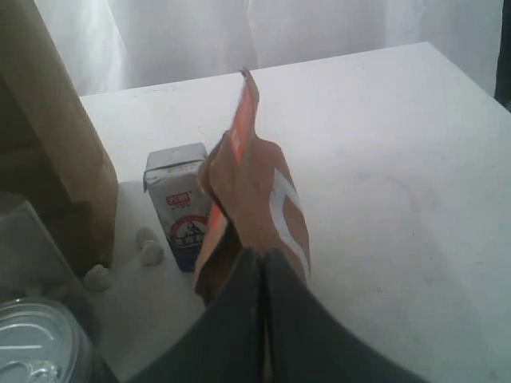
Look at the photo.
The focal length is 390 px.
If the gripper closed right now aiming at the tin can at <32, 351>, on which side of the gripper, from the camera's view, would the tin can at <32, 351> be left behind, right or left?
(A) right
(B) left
(B) left
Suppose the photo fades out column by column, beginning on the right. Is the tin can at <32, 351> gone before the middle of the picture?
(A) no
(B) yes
(A) no
